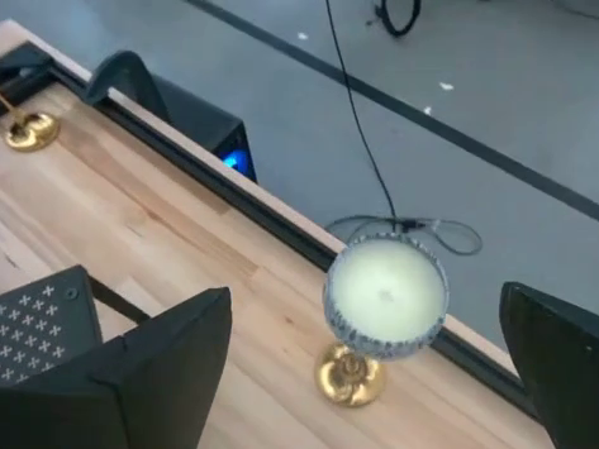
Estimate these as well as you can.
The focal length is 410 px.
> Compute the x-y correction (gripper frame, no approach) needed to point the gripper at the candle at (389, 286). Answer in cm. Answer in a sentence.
The sideways and vertical offset from the gripper's axis to the candle at (389, 286) is 1.8 centimetres right and 4.1 centimetres down.
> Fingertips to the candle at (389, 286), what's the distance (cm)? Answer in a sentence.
The gap from the gripper tips to the candle at (389, 286) is around 9.4 centimetres.
